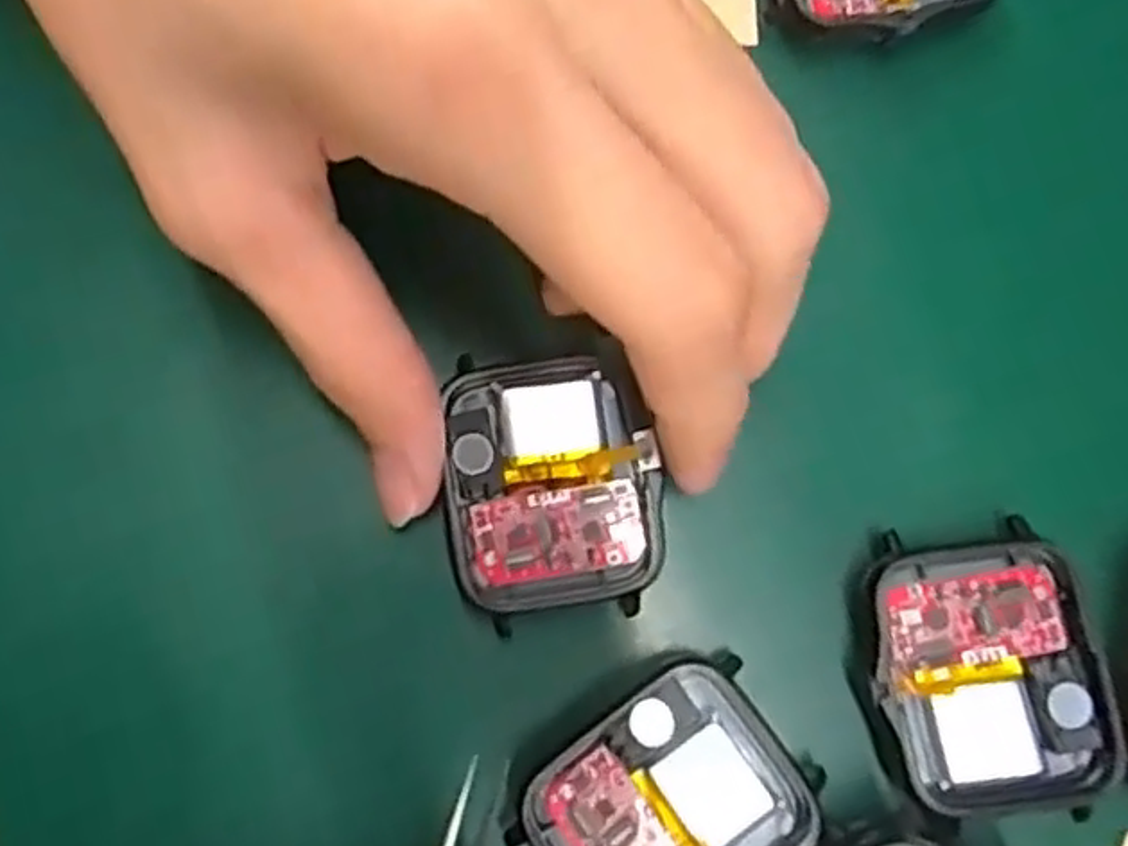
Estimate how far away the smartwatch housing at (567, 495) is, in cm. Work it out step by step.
Edge pixels: (505, 366), (505, 635)
Real span ≈ 4.7 cm
Span in the image = 635 - 366 = 269 px
Focal length ≈ 1040 px
Depth = focal length × real span / span in the image = 1040 × 4.7 / 269 = 18.2 cm
